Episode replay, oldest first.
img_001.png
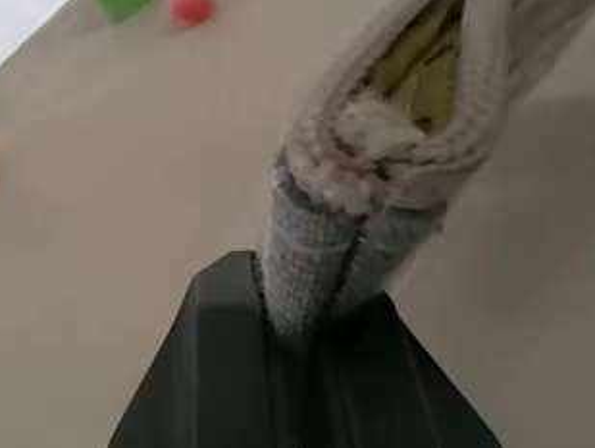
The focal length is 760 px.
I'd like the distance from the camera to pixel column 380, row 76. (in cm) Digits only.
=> 7.4
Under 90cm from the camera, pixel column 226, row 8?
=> Yep
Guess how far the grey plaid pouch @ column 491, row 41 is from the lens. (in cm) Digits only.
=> 7.4
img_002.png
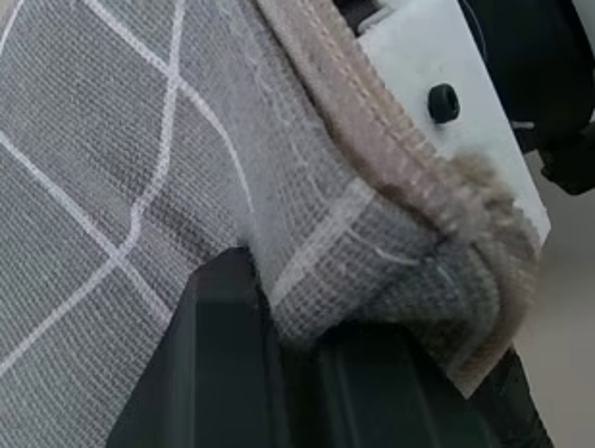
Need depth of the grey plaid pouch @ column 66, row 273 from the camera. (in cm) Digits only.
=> 11.4
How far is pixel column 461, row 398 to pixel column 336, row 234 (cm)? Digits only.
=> 1.8
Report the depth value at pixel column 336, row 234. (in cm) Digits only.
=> 6.9
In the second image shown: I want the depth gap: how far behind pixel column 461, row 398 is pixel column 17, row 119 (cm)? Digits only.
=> 5.5
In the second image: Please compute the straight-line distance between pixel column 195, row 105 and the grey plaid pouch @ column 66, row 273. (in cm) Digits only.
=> 3.4
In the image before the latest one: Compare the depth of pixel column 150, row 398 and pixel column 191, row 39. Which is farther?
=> pixel column 191, row 39
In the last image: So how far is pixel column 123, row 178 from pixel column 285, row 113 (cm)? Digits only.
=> 4.3
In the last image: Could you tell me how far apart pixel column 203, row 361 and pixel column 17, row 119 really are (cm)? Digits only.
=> 7.4
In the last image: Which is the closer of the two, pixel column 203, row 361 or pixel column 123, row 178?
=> pixel column 203, row 361
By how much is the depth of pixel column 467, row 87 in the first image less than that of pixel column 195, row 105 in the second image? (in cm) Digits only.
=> 3.0
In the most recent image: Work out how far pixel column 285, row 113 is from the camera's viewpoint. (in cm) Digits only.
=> 7.7
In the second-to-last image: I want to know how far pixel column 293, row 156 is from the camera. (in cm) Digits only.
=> 6.8
